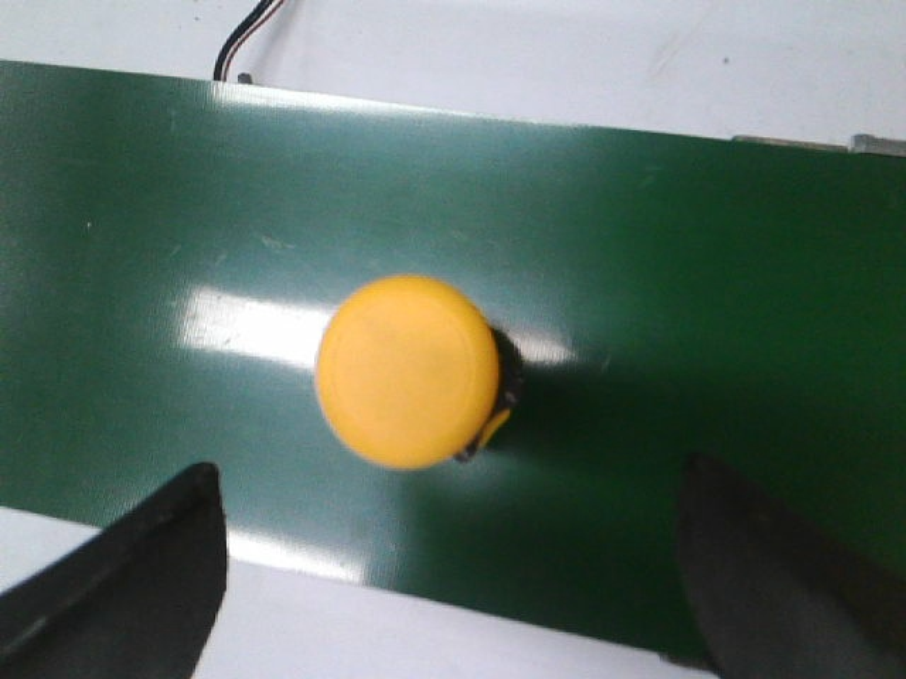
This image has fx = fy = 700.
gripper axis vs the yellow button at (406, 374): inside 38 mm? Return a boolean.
True
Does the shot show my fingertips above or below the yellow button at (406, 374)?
Below.
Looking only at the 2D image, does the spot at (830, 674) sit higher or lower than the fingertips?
Lower.
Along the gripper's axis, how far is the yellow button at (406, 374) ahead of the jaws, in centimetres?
1.5 cm.
